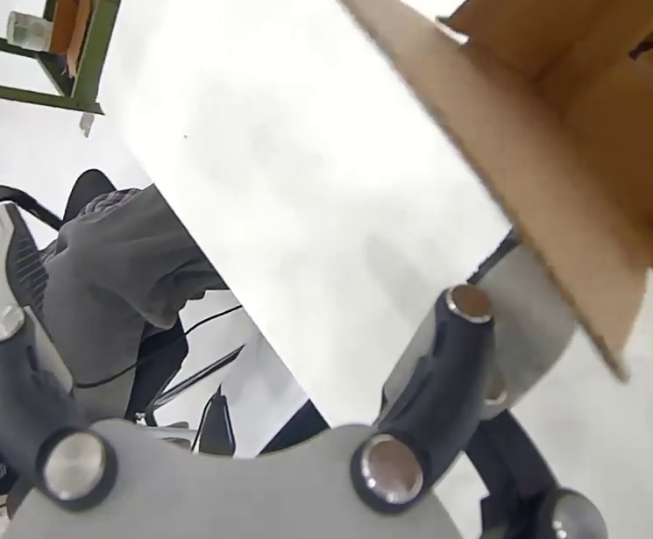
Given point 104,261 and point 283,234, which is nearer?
point 283,234

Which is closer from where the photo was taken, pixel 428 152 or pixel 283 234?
pixel 428 152

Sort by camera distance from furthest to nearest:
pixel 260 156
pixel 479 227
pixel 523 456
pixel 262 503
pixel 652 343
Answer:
pixel 260 156 > pixel 479 227 > pixel 652 343 > pixel 523 456 > pixel 262 503

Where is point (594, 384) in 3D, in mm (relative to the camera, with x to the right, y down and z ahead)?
(114, 48, 205)

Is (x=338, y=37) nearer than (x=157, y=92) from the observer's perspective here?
Yes

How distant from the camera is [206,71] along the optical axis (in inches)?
12.60

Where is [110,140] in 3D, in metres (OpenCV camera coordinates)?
(-0.888, -0.516, 1.544)

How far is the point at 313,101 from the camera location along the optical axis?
26.6 centimetres

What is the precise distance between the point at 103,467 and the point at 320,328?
0.24 meters

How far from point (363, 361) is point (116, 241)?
344 mm

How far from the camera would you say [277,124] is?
0.942 ft

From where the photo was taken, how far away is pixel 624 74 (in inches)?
6.34

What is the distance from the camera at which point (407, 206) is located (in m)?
0.24

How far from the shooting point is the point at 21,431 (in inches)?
2.44

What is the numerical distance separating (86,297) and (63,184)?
5.610ft

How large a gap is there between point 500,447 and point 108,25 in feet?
3.03

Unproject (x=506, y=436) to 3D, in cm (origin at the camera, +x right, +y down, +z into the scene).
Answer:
(3.4, 3.2, 9.3)

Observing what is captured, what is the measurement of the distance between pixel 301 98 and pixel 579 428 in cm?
23.1

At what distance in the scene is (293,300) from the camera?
1.012 ft

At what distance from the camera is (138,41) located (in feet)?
1.22

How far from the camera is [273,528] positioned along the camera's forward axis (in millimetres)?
62

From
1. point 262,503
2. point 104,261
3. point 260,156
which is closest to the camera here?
point 262,503
